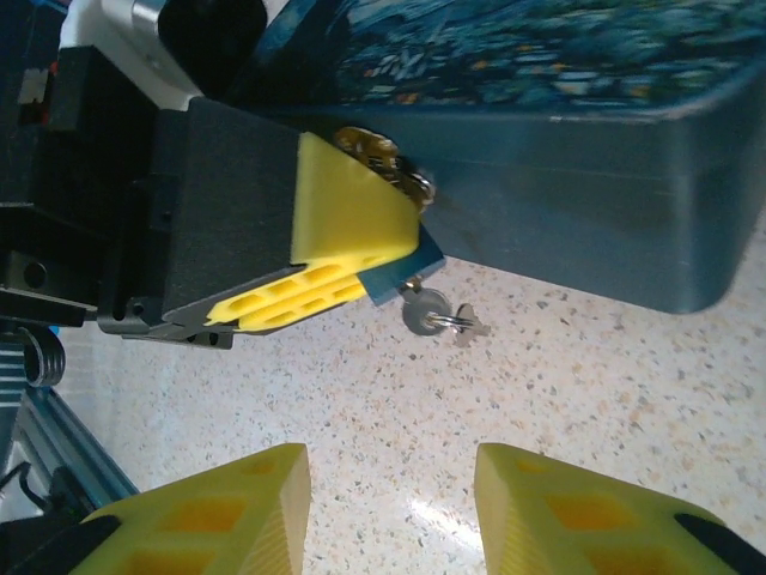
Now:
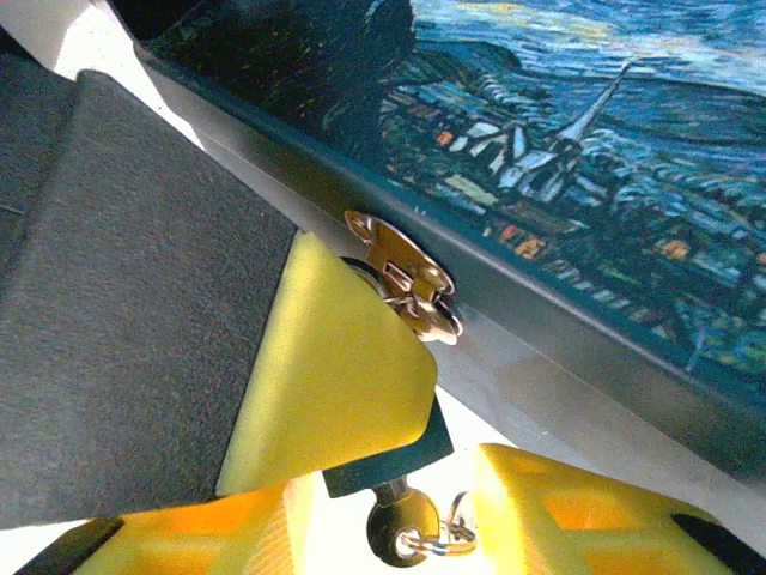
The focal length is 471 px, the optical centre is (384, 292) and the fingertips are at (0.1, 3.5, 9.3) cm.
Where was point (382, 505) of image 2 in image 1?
[409, 302]
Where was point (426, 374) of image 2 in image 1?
[402, 208]
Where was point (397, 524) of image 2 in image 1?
[421, 311]
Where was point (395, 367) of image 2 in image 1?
[382, 201]
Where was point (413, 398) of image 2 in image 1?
[401, 220]
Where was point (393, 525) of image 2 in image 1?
[418, 312]
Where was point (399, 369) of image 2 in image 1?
[385, 202]
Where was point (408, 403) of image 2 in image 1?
[399, 222]
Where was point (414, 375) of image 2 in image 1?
[397, 206]
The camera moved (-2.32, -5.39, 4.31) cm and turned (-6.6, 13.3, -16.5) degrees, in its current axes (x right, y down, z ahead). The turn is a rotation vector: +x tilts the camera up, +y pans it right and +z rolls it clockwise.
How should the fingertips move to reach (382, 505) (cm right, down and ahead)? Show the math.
Match in image 1: (409, 302)
Lens distortion: small
Corrected for the turn = (409, 302) rotated by (6.6, -13.3, 16.5) degrees = (304, 239)
Parallax in y = 239 - 505 = -266 px
Pixels from centre = 239 - 292 = -53 px
Depth = (focal length * move down - pixels from centre * move ahead) / parallax = (471 * (-5.39) - (-53) * 4.31) / (-266) = (-2538.69 - (-228.43)) / (-266) = -2310.26 / (-266) = 8.7 cm
Right of the camera = (x - centre x) * depth / focal length = (382 - 384) * 8.7 / 471 = 0.0 cm
Down from the camera = (y - centre y) * depth / focal length = (505 - 292) * 8.7 / 471 = 3.9 cm
Offset = (right, down, depth) - fingertips = (0.0, 3.9, 8.7) - (0.1, 3.5, 9.3) = (-0.1, 0.4, -0.6) cm
Between the fingers? yes
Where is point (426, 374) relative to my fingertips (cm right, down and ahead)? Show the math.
Match in image 1: (402, 208)
Lens distortion: small
Corrected for the turn = (402, 208) rotated by (6.6, -13.3, 16.5) degrees = (324, 143)
Parallax in y = 143 - 374 = -231 px
Pixels from centre = 143 - 292 = -149 px
Depth = (focal length * move down - pixels from centre * move ahead) / parallax = (471 * (-5.39) - (-149) * 4.31) / (-231) = (-2538.69 - (-642.19)) / (-231) = -1896.5 / (-231) = 8.2 cm
Right of the camera = (x - centre x) * depth / focal length = (426 - 384) * 8.2 / 471 = 0.7 cm
Down from the camera = (y - centre y) * depth / focal length = (374 - 292) * 8.2 / 471 = 1.4 cm
Offset = (right, down, depth) - fingertips = (0.7, 1.4, 8.2) - (0.1, 3.5, 9.3) = (0.6, -2.1, -1.1) cm
Between the fingers? no
